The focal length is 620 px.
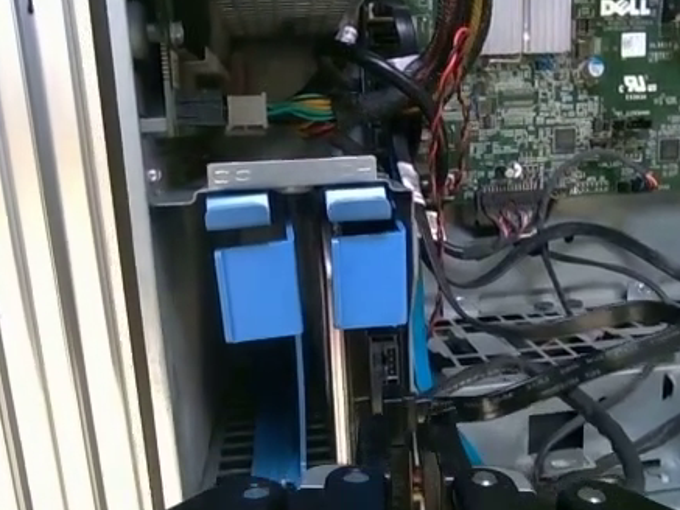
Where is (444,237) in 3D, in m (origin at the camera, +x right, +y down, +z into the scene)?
(0.053, -0.009, 0.315)

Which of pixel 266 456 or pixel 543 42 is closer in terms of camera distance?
pixel 266 456

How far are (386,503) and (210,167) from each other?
97 millimetres

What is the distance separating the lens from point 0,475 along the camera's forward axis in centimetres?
31.6

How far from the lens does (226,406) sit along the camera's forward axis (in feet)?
0.879

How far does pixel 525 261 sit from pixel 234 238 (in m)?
0.209

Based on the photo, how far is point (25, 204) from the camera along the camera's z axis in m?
0.293

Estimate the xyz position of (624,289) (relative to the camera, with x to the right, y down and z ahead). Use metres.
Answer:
(0.159, 0.020, 0.340)

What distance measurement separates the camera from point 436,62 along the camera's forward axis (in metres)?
0.236

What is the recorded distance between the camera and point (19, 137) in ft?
0.945

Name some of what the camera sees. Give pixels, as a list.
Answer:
- flat black disk wire [574, 373]

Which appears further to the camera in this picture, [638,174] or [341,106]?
[638,174]

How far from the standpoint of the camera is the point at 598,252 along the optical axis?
337mm

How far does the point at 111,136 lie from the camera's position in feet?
0.473

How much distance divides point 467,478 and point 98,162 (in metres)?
0.248

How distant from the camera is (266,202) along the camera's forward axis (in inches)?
6.33

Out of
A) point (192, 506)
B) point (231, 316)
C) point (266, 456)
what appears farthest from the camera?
point (266, 456)

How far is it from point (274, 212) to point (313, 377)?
0.230 feet
